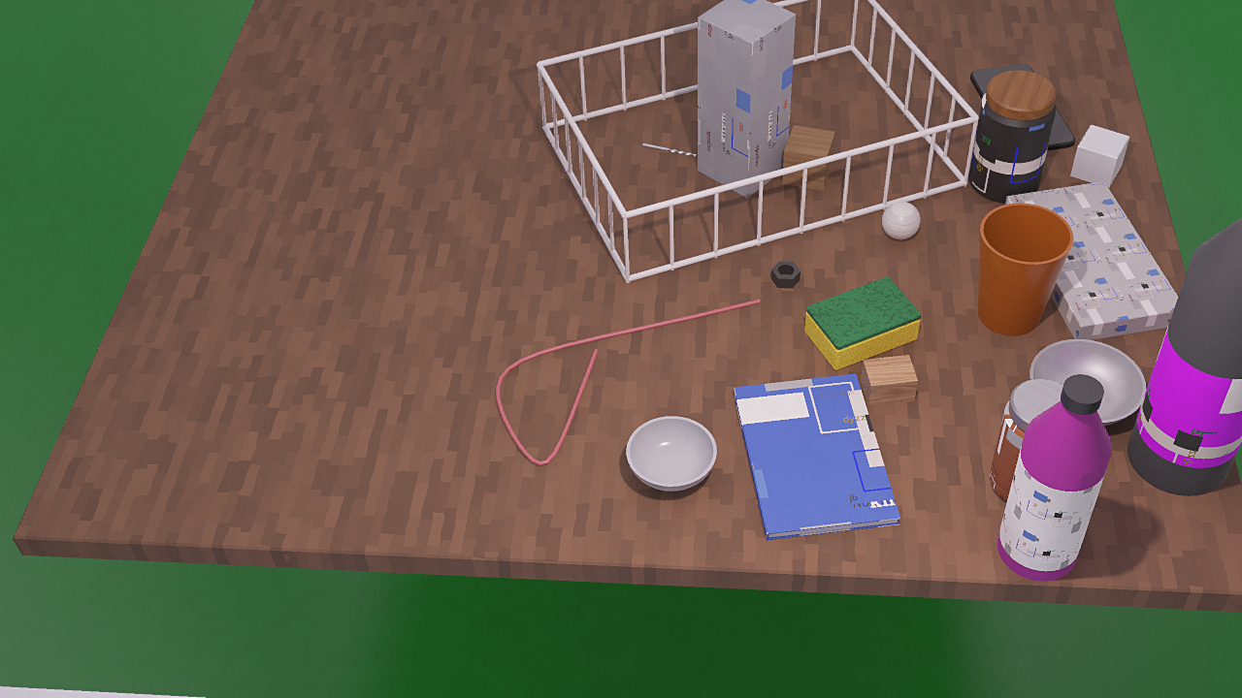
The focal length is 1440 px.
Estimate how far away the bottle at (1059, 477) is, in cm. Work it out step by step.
True size ~ 6.5 cm
Endpoints: (1017, 464), (1098, 489)
Size in the image = sqrt((1098 - 1017)**2 + (489 - 464)**2) = 85 px
Distance from the camera = focal length * true size / size in the image = 1440 * 6.5 / 85 = 110.1 cm
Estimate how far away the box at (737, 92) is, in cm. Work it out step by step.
True size ~ 9.7 cm
Endpoints: (698, 92), (790, 92)
Size in the image = 790 - 698 = 92 px
Distance from the camera = focal length * true size / size in the image = 1440 * 9.7 / 92 = 151.8 cm
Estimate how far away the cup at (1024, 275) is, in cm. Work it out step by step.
True size ~ 12.7 cm
Endpoints: (1023, 334), (1027, 203)
Size in the image = sqrt((1027 - 1023)**2 + (334 - 203)**2) = 131 px
Distance from the camera = focal length * true size / size in the image = 1440 * 12.7 / 131 = 139.6 cm
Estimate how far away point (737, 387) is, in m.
1.376
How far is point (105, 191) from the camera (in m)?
2.645
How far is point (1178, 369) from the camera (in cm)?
119.3
